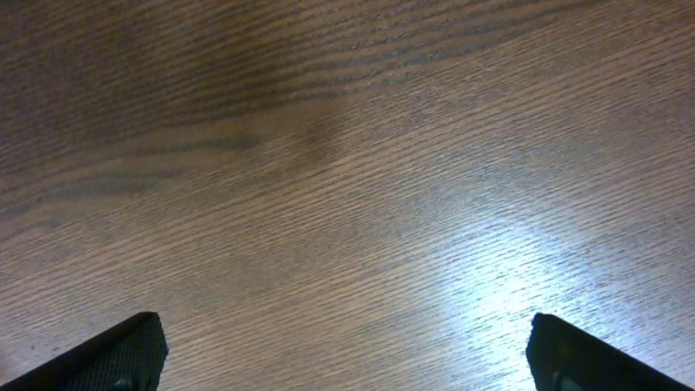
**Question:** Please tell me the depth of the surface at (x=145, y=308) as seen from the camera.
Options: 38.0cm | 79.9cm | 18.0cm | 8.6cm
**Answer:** 18.0cm

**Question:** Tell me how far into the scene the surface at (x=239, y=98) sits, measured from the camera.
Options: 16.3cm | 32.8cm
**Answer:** 16.3cm

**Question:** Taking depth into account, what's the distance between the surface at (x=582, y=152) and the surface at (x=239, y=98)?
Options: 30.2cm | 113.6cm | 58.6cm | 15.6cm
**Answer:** 15.6cm

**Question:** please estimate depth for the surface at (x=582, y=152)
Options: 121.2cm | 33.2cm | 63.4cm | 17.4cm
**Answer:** 17.4cm

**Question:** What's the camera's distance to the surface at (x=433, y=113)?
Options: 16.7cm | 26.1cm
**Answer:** 16.7cm

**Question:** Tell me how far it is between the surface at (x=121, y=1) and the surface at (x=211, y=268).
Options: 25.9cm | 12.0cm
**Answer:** 12.0cm

